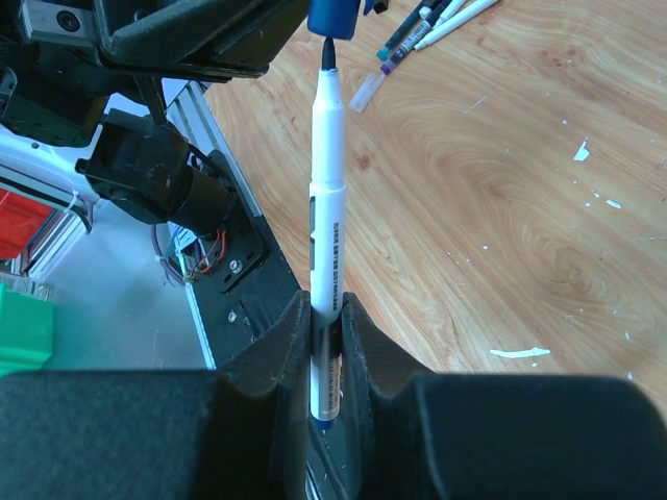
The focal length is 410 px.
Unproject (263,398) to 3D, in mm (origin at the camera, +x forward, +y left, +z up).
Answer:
(42, 7, -16)

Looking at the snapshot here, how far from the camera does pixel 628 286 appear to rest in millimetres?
224

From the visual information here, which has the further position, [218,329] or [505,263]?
[218,329]

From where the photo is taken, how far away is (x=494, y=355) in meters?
0.253

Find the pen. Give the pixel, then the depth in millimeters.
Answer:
(325, 198), 108 millimeters

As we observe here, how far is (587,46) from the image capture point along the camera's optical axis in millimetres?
286

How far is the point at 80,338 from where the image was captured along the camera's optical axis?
1.872ft

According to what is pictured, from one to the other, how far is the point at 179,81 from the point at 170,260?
32.0 centimetres

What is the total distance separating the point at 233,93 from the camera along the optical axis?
0.560 m

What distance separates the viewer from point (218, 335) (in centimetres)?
40.1

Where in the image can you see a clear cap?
(370, 92)

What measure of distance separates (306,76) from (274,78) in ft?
0.199

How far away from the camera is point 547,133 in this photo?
0.281m

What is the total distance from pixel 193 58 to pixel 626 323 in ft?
0.811

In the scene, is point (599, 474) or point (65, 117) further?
point (65, 117)

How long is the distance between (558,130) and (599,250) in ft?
0.300

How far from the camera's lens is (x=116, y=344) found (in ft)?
1.678

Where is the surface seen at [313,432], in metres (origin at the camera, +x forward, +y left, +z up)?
(0.307, 0.013, -0.141)

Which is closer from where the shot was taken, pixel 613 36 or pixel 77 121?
pixel 77 121
